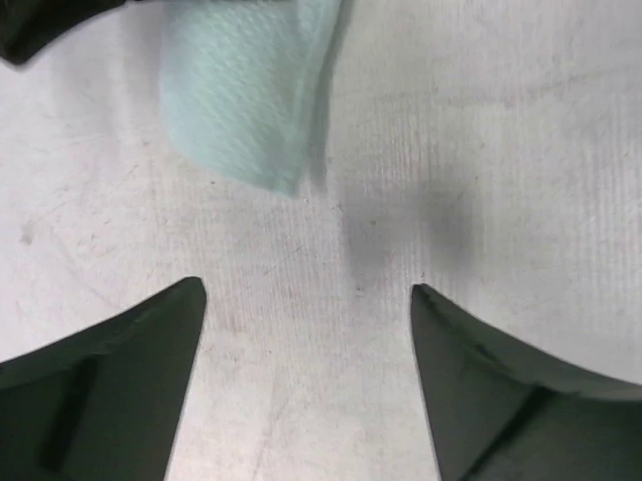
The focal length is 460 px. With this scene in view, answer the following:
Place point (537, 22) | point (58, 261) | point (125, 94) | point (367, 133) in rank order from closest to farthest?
point (537, 22)
point (367, 133)
point (125, 94)
point (58, 261)

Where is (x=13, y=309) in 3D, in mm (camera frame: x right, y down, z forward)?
(-242, 54, 353)

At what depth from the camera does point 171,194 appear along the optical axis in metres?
0.279

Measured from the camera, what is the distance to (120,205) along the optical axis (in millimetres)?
296

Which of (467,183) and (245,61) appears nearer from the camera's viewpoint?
(245,61)

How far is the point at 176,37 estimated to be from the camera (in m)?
0.191

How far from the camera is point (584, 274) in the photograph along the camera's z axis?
20.2 centimetres

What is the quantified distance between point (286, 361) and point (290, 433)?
46mm

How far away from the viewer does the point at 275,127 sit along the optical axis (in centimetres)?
21.1

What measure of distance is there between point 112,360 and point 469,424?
0.071 metres

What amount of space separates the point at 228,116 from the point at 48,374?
5.69 inches

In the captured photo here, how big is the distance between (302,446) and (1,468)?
23.6 cm

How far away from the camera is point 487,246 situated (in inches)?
8.50

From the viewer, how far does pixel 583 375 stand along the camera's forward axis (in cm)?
7.8

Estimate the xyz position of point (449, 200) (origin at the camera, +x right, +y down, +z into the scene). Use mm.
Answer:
(62, -19, 219)

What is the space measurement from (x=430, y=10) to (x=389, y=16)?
0.064 ft

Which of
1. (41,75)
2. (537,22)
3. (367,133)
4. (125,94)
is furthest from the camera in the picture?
(41,75)

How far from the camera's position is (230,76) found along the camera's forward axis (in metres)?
0.193

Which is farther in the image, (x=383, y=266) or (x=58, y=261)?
(x=58, y=261)

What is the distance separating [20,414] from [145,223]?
0.243 m

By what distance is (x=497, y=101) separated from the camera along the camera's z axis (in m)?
0.204

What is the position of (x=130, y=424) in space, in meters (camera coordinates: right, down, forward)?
(-0.041, 0.039, 0.096)

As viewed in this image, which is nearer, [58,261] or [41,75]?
[41,75]
